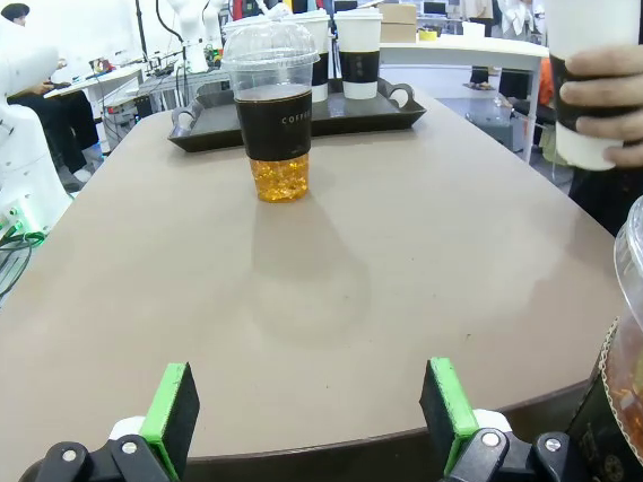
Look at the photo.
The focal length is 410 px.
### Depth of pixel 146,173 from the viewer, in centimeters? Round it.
Approximately 53 cm.

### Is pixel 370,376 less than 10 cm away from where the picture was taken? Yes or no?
No.

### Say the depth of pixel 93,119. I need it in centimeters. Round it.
Around 225 cm.

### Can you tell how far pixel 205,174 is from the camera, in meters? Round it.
Around 0.50 m.

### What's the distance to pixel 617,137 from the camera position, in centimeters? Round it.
It's roughly 20 cm from the lens.

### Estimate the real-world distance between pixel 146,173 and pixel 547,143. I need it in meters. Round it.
roughly 2.83 m

